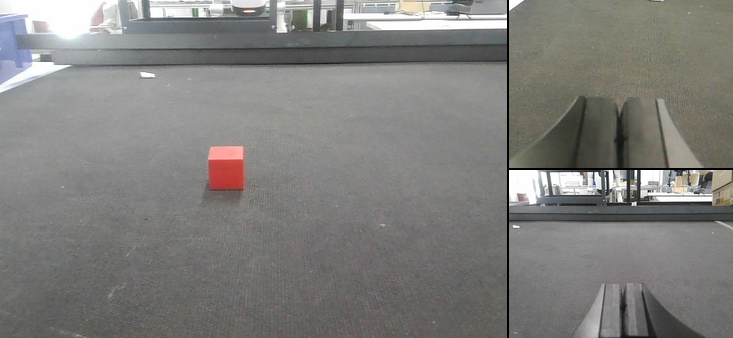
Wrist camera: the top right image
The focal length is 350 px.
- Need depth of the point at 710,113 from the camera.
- 15.8 inches
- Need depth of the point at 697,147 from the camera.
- 13.6 inches
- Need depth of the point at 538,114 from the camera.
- 14.8 inches
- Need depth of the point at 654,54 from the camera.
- 21.2 inches
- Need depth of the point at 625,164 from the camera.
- 3.3 inches
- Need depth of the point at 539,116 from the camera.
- 14.7 inches
